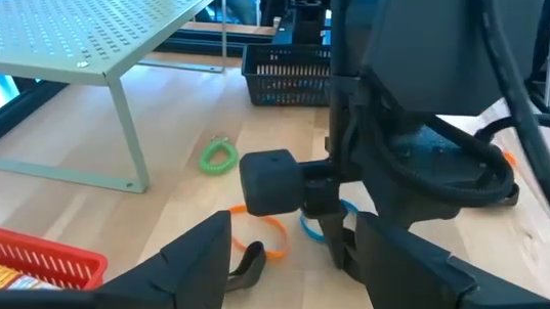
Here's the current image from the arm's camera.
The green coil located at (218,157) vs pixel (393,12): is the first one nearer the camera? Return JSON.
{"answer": false}

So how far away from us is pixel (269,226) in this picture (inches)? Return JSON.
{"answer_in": 12.0}

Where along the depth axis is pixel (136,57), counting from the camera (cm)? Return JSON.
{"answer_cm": 28.0}

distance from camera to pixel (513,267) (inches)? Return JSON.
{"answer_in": 11.2}

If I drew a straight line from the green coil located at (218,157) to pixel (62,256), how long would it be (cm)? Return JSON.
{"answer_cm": 19.9}

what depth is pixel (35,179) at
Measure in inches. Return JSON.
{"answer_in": 13.4}

